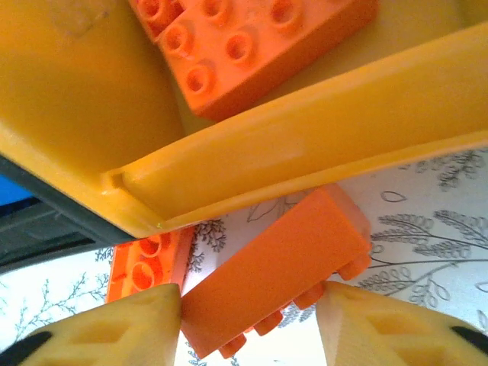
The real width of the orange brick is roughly 26 millimetres.
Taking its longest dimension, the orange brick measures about 71 millimetres.
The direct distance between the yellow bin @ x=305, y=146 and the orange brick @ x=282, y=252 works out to 34 millimetres.
